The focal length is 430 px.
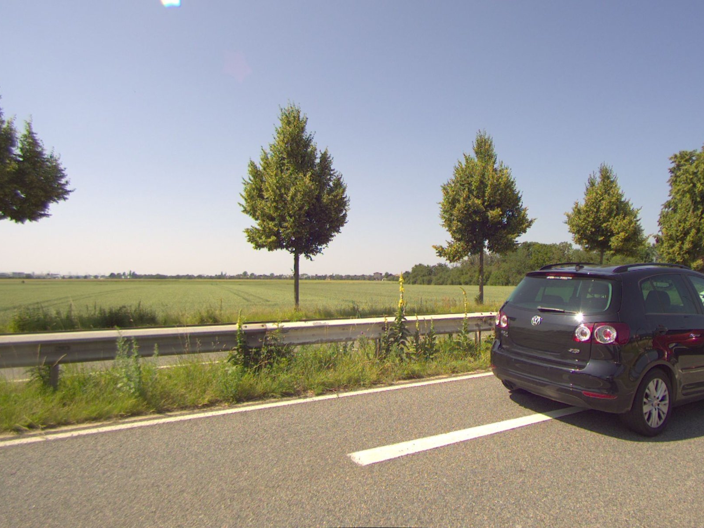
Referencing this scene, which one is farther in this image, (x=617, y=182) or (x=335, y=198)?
(x=617, y=182)

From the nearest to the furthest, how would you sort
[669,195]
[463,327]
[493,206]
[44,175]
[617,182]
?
[463,327] → [44,175] → [493,206] → [617,182] → [669,195]

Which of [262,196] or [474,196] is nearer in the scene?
[262,196]

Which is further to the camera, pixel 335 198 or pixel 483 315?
pixel 335 198

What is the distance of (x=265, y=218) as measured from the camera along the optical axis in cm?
2018

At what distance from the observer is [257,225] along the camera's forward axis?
19.5 m

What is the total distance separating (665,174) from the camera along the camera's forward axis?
47991 millimetres

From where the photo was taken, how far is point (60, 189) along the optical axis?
1733 cm

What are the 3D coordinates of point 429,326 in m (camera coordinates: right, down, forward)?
(1.23, 0.96, 6.84)

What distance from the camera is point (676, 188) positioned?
1704 inches

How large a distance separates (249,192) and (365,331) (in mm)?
15990

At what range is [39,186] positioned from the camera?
55.2 feet

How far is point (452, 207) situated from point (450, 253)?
2702 millimetres

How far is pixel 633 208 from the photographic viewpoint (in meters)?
31.3

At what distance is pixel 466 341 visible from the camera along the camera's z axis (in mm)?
6948

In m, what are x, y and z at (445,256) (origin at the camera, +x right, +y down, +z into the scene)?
(5.78, -0.47, 26.61)

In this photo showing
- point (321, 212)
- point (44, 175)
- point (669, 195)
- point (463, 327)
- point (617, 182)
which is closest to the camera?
point (463, 327)

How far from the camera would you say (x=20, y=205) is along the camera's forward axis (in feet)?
57.5

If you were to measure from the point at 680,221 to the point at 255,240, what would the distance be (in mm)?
39239

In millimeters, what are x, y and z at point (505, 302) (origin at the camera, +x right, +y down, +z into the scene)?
(1620, 393, 4468)

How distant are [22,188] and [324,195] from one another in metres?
11.5

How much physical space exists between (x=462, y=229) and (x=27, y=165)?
21280 millimetres

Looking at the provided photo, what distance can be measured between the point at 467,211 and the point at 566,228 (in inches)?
492
